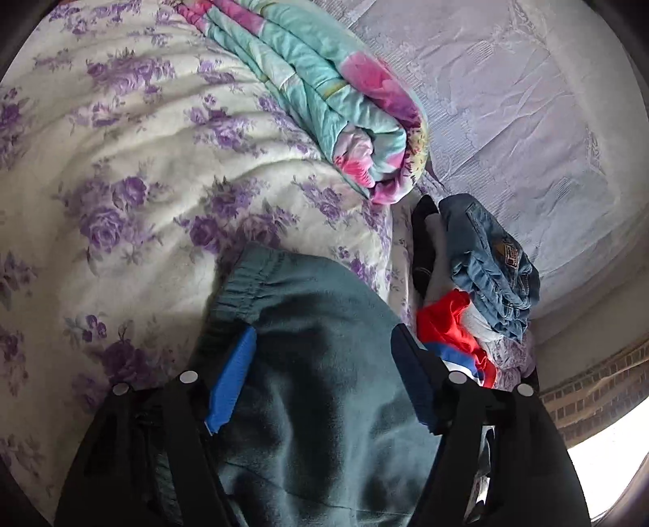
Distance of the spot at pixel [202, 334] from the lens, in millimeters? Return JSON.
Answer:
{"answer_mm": 93}
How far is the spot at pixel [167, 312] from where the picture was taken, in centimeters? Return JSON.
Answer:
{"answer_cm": 9}
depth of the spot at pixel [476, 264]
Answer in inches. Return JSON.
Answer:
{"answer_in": 11}
